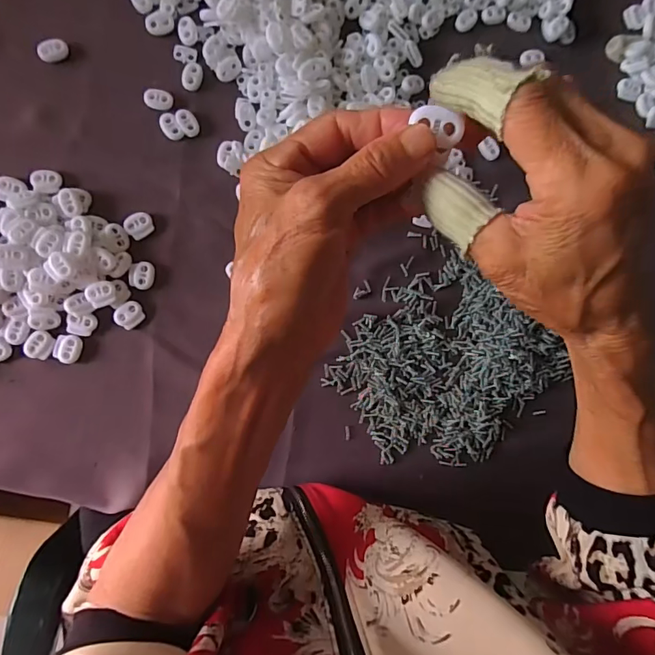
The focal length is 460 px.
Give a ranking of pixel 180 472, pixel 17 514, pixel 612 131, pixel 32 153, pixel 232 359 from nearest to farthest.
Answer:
pixel 612 131 < pixel 232 359 < pixel 180 472 < pixel 32 153 < pixel 17 514

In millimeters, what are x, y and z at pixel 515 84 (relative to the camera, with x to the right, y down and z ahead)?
(64, -82, 156)

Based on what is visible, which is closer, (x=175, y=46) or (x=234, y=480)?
(x=234, y=480)

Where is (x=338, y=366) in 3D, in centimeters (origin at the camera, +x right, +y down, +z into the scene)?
(0.9, 3.3, 39.1)

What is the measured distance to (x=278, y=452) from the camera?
1.242ft

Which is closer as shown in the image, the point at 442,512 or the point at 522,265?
the point at 522,265

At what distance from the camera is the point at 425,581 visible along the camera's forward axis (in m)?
0.274

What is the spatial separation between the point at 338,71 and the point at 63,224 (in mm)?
256

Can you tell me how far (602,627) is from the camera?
0.266 m

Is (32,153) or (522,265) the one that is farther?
(32,153)

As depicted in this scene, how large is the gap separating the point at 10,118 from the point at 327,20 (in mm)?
267

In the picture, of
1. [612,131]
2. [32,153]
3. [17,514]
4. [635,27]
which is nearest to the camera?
[612,131]

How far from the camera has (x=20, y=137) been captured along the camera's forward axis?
0.363 m

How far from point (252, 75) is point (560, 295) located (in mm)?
321

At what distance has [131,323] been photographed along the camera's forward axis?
36.6cm

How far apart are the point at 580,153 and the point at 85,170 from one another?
1.177 ft

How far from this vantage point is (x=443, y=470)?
0.401 metres

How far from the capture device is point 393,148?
0.596 feet

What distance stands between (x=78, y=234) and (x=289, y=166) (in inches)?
8.96

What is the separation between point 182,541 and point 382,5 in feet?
1.438

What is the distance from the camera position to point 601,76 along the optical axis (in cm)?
43.6

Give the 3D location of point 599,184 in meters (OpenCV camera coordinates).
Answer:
(0.089, -0.047, 0.150)

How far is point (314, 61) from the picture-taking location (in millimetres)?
377
